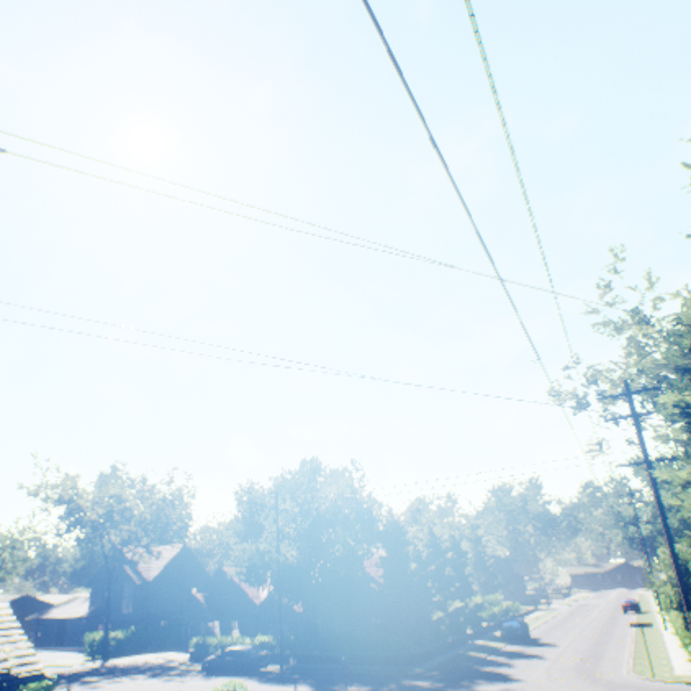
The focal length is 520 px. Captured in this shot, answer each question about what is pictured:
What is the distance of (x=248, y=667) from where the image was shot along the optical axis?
108ft

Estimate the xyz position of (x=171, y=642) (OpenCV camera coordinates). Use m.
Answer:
(-19.04, 32.50, 53.03)

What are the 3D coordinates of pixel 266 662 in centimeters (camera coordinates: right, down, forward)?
(-547, 2173, 3350)

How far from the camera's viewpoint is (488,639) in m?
43.7

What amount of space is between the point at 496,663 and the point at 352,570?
1211 centimetres

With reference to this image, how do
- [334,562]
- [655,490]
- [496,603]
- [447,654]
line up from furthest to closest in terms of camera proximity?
[496,603]
[334,562]
[447,654]
[655,490]

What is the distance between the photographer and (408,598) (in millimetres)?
36344

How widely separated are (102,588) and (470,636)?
144 ft

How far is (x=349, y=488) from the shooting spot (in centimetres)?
3836

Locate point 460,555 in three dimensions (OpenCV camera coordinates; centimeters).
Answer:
(1122, 2101, 5055)

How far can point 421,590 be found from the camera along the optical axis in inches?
1454

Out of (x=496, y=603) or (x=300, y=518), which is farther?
(x=496, y=603)

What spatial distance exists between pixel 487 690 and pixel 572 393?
66.4 feet

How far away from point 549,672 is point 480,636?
1983 centimetres

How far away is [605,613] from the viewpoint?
6437 centimetres

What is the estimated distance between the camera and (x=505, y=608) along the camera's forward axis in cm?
5982

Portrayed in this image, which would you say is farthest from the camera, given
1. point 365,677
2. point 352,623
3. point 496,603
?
point 496,603

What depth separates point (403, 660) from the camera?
3276 cm

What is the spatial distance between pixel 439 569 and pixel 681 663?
1915 cm

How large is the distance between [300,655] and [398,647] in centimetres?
739

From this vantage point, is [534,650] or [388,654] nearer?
[388,654]

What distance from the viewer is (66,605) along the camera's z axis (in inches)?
2552

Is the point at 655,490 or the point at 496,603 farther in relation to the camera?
the point at 496,603
